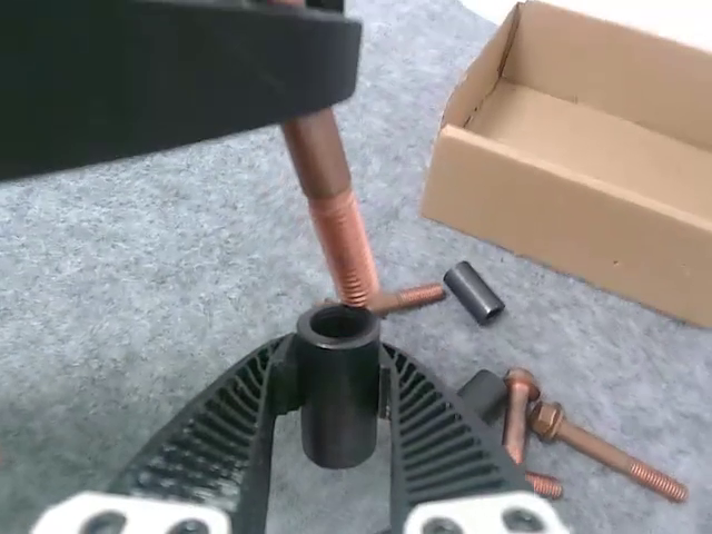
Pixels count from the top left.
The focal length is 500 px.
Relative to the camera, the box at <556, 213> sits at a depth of 26.8 cm.
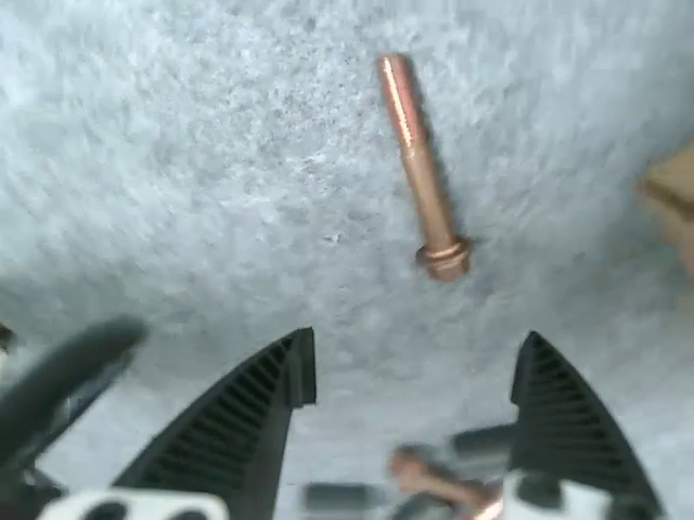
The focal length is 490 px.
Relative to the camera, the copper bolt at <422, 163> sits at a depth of 16.0 cm.
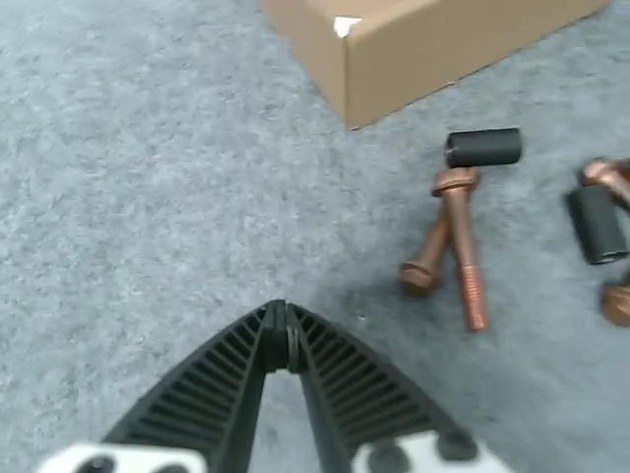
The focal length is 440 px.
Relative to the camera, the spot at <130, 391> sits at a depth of 20.6 cm.
